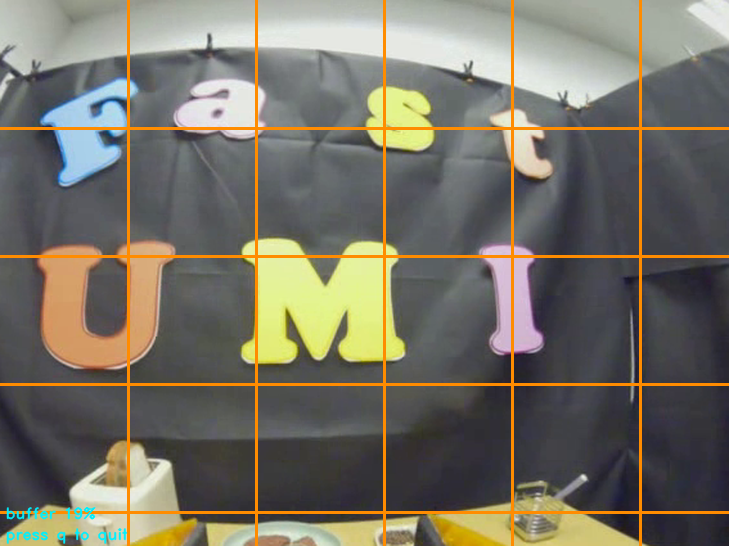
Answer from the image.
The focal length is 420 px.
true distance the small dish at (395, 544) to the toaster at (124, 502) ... 44.4cm
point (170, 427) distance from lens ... 70.1cm
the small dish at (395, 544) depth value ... 55.6cm
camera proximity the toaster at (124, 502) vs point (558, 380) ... the toaster at (124, 502)
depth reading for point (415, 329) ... 91.2cm
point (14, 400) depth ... 62.1cm
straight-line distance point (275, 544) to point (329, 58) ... 140.9cm
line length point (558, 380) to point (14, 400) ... 129.9cm
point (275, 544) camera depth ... 53.0cm
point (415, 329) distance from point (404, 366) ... 9.9cm
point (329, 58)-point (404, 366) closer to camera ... point (404, 366)
